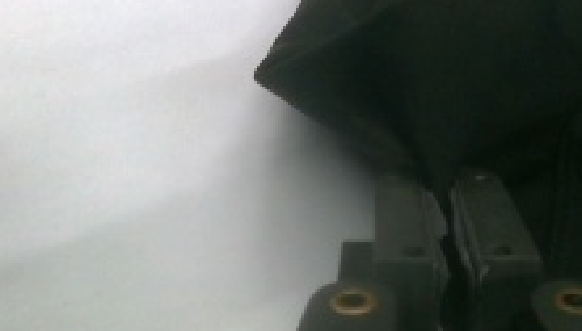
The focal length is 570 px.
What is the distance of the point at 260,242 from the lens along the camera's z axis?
14.0 centimetres

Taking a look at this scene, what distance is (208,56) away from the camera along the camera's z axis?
6.53 inches

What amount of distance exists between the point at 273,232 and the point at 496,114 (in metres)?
0.069

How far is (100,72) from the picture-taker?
160 millimetres

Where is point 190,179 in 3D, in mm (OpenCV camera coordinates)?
(-24, 4, 147)

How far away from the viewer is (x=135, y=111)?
155mm

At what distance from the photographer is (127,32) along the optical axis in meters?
0.167

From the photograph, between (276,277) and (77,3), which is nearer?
(276,277)

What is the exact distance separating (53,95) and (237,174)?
51mm

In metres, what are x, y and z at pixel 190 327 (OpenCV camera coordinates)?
(-0.022, 0.036, 0.130)

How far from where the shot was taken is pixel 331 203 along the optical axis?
147 millimetres

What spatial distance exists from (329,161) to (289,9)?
55mm

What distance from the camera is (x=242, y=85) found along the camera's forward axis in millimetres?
162

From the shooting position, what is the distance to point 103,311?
0.130m

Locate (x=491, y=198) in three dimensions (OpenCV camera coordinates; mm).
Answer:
(34, 6, 92)

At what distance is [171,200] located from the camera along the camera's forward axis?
14.4 centimetres

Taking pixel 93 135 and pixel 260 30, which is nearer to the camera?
pixel 93 135

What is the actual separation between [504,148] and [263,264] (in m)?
0.072

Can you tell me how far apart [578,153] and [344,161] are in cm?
6.9

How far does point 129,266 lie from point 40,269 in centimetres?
1.8

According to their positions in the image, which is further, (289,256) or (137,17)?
(137,17)
